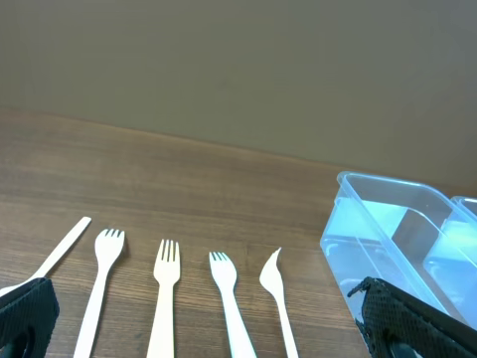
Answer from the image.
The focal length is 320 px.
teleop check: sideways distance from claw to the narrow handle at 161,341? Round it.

left: 0.04 meters

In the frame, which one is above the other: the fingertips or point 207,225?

point 207,225

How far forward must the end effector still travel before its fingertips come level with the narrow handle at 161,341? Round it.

about 0.10 meters

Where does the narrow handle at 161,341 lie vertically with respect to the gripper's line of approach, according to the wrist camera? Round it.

down: 0.16 meters

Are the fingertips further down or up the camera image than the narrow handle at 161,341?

up

